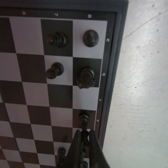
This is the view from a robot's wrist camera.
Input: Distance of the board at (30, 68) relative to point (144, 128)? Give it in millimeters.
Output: Around 168 millimeters
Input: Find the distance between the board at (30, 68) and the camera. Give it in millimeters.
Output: Around 94 millimeters
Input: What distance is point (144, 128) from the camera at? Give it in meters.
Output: Around 0.139 meters
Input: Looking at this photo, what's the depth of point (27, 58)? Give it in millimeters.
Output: Around 91 millimeters
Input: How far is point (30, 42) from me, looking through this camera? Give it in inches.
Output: Around 3.4 inches
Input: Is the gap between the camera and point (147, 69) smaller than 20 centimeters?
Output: Yes
